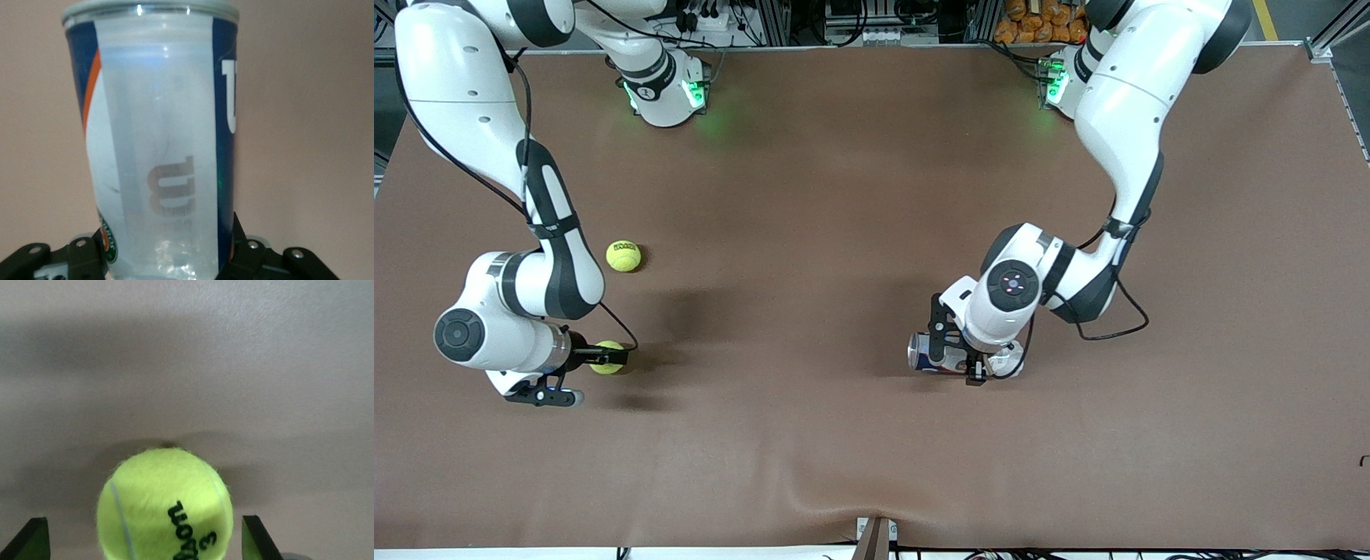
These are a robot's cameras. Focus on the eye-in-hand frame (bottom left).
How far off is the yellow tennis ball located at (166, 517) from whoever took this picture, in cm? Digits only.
14.0

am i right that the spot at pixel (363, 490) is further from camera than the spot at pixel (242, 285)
Yes

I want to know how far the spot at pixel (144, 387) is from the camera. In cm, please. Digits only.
17.9

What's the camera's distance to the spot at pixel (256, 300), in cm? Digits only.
17.0

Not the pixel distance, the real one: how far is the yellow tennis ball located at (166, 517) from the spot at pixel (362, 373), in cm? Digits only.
13.3

